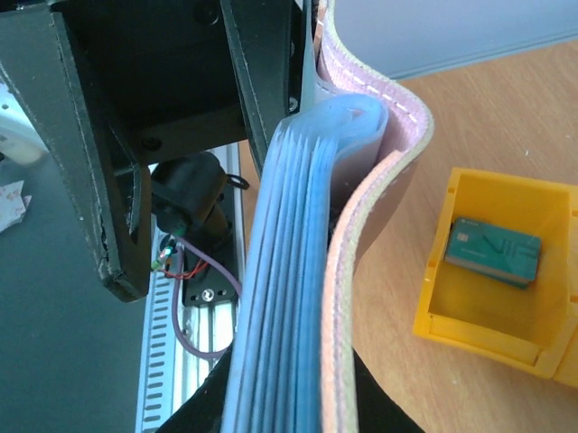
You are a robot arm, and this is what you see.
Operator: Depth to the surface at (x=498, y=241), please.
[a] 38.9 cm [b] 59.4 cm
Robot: a
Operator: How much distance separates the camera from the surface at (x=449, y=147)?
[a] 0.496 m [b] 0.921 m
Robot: a
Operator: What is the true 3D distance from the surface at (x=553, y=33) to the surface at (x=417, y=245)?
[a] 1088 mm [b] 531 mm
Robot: b
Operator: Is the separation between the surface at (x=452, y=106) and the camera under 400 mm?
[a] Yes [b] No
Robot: b
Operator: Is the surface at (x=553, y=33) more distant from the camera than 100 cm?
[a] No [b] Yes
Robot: a
